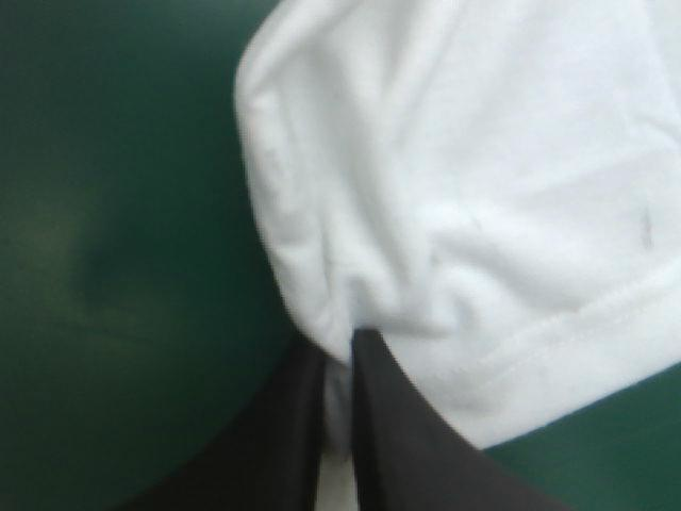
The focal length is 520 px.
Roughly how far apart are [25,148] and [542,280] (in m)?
0.106

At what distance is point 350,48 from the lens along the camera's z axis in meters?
0.098

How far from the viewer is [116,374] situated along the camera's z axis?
0.114 meters

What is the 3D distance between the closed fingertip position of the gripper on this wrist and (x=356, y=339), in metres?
0.013

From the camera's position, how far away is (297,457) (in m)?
0.070

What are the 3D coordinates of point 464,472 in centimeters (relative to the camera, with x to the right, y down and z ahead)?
(1.6, 3.0, 6.6)

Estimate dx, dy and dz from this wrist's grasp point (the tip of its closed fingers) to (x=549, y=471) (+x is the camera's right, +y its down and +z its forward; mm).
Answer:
(51, 29, 12)

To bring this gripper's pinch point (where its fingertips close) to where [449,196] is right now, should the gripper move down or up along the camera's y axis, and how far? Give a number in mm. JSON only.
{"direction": "up", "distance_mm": 38}

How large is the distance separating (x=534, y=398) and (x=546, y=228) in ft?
0.131

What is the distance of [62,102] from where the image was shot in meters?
0.095

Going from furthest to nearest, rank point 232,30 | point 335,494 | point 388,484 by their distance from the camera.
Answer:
point 335,494 → point 232,30 → point 388,484

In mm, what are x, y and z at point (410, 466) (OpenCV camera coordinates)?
(9, 30, 67)

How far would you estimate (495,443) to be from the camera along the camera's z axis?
0.126m

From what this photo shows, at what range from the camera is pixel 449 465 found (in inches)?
2.67

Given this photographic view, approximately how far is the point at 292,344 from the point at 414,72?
59 mm

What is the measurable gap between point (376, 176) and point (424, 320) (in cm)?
3.4

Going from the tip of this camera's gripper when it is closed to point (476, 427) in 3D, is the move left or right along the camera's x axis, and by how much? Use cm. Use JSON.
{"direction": "right", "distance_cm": 3.0}

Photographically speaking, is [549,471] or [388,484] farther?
[549,471]

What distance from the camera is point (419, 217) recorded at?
0.108m

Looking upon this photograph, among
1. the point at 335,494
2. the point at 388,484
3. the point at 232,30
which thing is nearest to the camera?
the point at 388,484

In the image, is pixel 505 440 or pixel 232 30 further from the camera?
pixel 505 440

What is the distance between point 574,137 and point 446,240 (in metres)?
0.034

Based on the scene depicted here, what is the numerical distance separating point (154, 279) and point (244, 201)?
2.5cm

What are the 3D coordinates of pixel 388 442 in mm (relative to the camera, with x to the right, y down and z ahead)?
(7, 30, 74)

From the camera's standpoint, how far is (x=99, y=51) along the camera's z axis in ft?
0.304

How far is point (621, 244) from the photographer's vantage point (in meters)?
0.116
